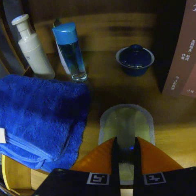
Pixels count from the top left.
**Question:** What distance separates the white pump bottle at (31,48) from the camera?
**Answer:** 8.5 inches.

**Question:** Under 2.7 inches from the camera, the folded blue towel at (35,118)? Reply YES or NO.
**Answer:** NO.

**Question:** Find the distance between the white pump bottle at (31,48) and the small dark blue lidded bowl at (134,60).
**Answer:** 8.0 inches.

